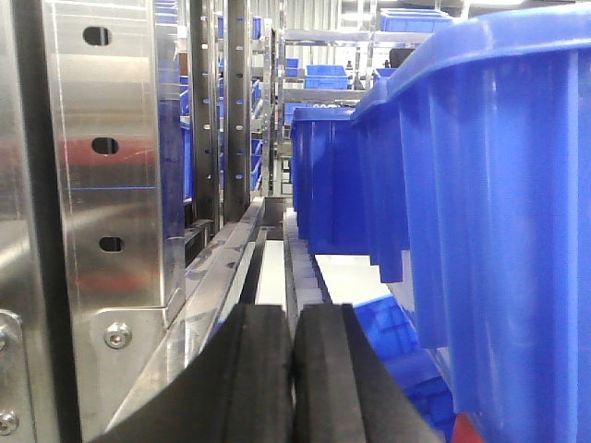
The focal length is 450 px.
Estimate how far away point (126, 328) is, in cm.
24.5
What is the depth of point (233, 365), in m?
0.08
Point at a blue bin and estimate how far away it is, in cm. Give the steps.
Pixel: (329, 205)
Endpoints: (321, 108), (333, 253)
Span in the image = sqrt((333 - 321)^2 + (253 - 108)^2) = 145 px
Real span: about 17.0 cm
Distance = focal length * real span / span in the image = 450 * 17.0 / 145 = 52.8 cm
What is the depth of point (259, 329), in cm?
9.6
